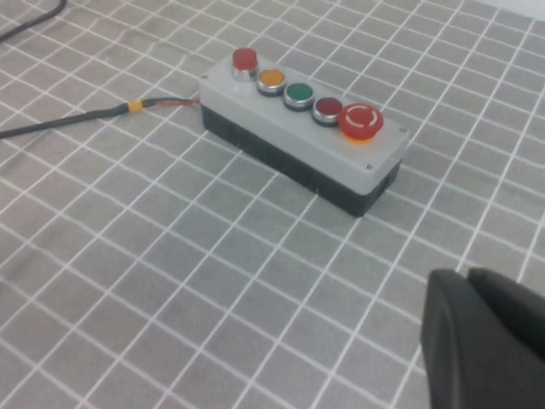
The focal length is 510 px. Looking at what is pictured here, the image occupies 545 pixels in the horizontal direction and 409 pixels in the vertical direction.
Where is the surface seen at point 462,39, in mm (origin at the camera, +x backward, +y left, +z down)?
(-663, -252, -218)

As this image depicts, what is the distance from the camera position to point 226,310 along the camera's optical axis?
42.5 centimetres

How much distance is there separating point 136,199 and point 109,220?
33 millimetres

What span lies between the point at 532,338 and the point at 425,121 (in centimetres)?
51.7

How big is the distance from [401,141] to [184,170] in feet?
0.701

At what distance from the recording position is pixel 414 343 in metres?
0.409

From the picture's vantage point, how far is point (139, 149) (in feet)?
1.770

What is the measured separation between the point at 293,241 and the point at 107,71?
328mm

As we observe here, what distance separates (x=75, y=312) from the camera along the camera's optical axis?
423mm

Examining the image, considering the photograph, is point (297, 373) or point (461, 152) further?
point (461, 152)

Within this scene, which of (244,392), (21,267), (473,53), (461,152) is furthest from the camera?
(473,53)

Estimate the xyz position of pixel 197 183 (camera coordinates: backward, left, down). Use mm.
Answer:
(-511, 68, -27)

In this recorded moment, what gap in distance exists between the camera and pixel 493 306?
0.093m

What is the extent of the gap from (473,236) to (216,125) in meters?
0.273

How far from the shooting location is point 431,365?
110mm

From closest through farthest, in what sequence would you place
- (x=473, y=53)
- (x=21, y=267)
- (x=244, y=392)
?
(x=244, y=392)
(x=21, y=267)
(x=473, y=53)

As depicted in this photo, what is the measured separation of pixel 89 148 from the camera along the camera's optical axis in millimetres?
540

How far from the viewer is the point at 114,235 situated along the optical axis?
18.53 inches

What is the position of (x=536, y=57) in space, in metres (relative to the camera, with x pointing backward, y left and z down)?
(-0.640, -0.334, -0.189)

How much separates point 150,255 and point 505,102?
0.428m

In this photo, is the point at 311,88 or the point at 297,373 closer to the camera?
the point at 297,373

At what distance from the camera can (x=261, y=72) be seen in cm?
50.2

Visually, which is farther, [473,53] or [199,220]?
[473,53]
